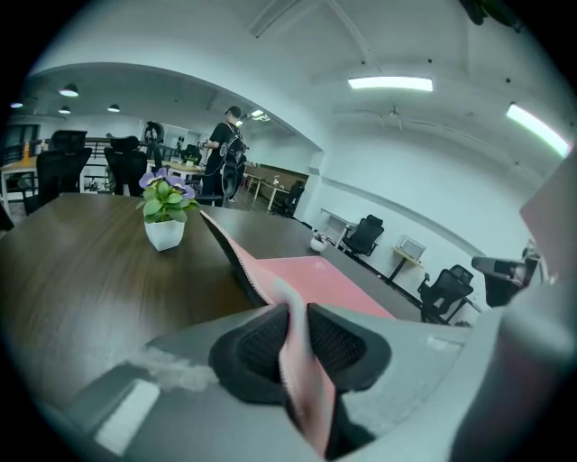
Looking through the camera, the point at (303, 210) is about three hundred seventy-two centimetres away.
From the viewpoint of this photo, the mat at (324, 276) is thirty-seven centimetres away.
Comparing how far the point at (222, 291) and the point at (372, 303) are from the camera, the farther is the point at (372, 303).
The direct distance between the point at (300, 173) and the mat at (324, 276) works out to four hundred two centimetres.
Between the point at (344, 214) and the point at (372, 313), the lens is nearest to the point at (372, 313).
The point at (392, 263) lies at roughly two hundred twenty-eight centimetres from the camera.
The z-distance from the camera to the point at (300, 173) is three hundred eighty-seven centimetres.
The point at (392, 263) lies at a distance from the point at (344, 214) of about one hundred forty-seven centimetres.
